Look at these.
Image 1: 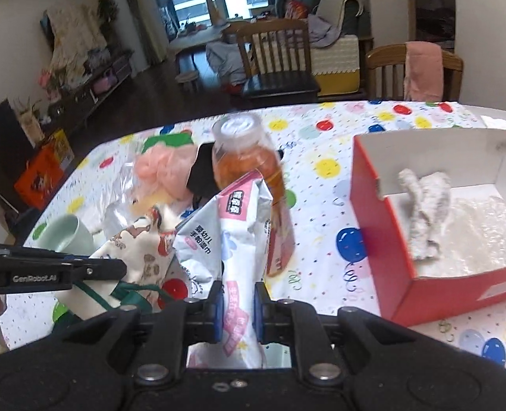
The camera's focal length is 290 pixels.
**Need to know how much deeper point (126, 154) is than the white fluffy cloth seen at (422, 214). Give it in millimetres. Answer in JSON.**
{"estimate_mm": 358}

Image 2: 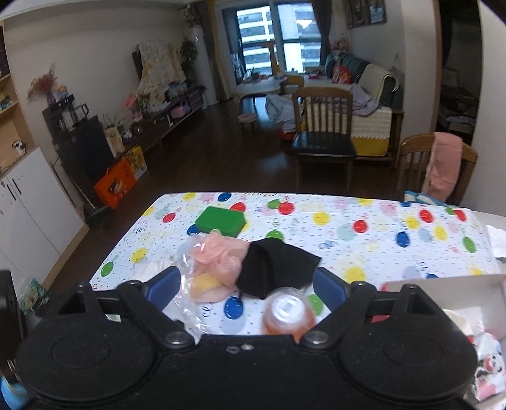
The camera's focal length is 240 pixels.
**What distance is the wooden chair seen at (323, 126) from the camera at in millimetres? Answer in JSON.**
{"estimate_mm": 1671}

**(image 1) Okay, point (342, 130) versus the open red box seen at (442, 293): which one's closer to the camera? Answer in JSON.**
{"estimate": "open red box seen at (442, 293)"}

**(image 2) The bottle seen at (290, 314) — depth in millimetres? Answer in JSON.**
{"estimate_mm": 203}

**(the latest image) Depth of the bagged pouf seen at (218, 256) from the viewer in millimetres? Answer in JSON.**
{"estimate_mm": 405}

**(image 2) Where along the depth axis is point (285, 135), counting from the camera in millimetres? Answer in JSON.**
{"estimate_mm": 2430}

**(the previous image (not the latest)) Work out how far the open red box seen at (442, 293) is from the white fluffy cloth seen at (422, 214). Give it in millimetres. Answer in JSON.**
{"estimate_mm": 108}

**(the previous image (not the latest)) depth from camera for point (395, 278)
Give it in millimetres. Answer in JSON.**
{"estimate_mm": 229}

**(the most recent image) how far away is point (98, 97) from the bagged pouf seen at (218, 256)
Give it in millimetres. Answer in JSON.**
{"estimate_mm": 2891}

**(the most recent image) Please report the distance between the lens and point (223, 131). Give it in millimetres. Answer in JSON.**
{"estimate_mm": 3074}

